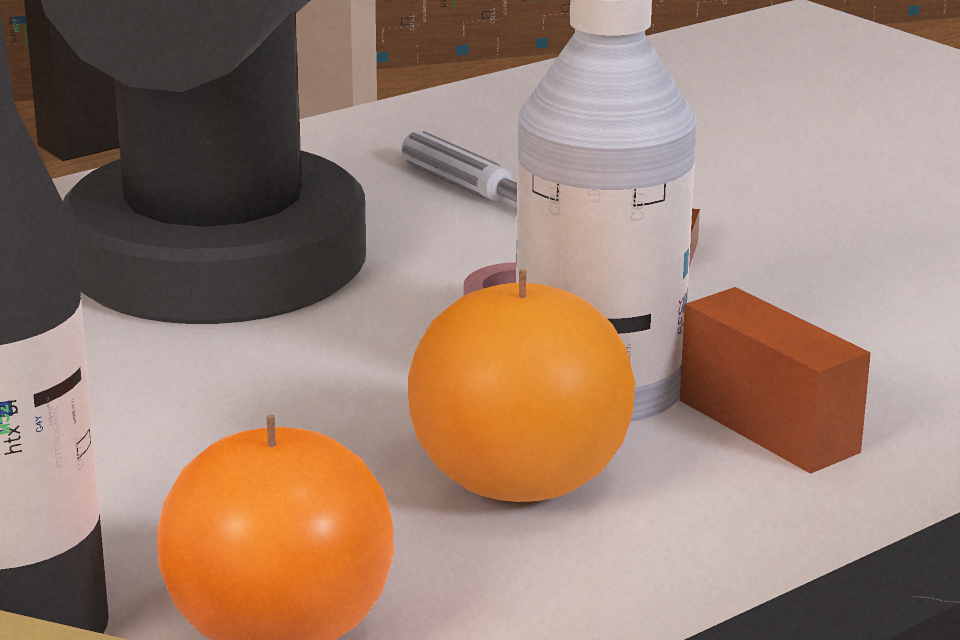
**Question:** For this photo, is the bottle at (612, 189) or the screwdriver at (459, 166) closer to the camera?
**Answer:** the bottle

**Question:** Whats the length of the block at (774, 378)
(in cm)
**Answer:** 7.8 cm

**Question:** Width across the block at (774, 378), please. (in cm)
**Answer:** 5.0 cm

